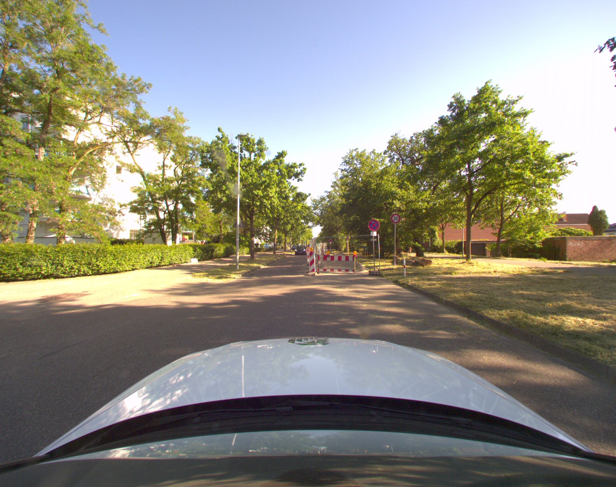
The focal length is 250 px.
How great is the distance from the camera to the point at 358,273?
13.9 meters

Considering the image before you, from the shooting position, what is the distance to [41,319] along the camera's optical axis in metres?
5.67

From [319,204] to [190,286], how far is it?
4233cm

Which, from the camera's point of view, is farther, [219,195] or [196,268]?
[219,195]

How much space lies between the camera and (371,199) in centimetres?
2076

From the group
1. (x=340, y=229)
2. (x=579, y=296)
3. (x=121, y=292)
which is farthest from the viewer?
(x=340, y=229)

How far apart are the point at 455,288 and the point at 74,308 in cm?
1088

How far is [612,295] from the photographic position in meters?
6.26

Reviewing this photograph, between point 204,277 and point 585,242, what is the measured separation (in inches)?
1212

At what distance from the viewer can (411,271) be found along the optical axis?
1271 cm

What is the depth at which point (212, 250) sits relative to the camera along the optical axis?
25330 millimetres

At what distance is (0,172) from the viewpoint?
12790 mm

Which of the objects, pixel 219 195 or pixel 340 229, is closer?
pixel 219 195

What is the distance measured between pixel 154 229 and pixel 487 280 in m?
27.0

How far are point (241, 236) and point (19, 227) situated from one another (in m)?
25.2

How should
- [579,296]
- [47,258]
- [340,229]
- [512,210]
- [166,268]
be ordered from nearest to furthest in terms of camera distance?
[579,296] < [47,258] < [166,268] < [512,210] < [340,229]

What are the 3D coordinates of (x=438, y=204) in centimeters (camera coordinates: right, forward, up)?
(1032, 1993, 309)

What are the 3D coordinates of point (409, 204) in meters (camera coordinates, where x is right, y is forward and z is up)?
(8.16, 20.17, 3.11)

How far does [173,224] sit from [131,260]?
12.5m

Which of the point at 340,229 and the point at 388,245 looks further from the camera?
the point at 340,229

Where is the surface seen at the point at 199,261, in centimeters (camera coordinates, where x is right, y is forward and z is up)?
(-1020, 2316, -163)

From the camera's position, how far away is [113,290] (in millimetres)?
9011

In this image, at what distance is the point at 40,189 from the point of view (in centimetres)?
1460
